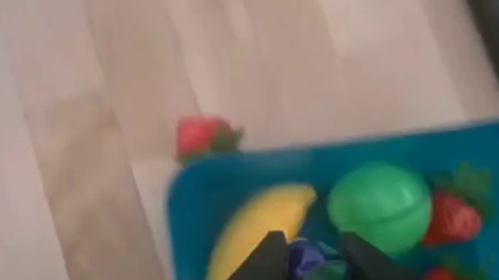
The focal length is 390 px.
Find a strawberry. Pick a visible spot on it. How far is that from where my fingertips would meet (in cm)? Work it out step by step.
Where the fingertips would meet: pixel (305, 256), depth ≈ 10.9 cm
Strawberry: pixel (208, 136), depth ≈ 20.5 cm
Ahead = object depth - fingertip depth = 20.5 - 10.9 = 9.6 cm
Right of the fingertips ≈ -4.1 cm
Down from the fingertips ≈ -4.6 cm
Total distance = √(ahead² + right² + down²) = √(9.6² + (-4.1)² + (-4.6)²) = 11.4 cm
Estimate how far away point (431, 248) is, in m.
0.225
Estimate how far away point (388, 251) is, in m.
0.202
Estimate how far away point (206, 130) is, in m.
0.204
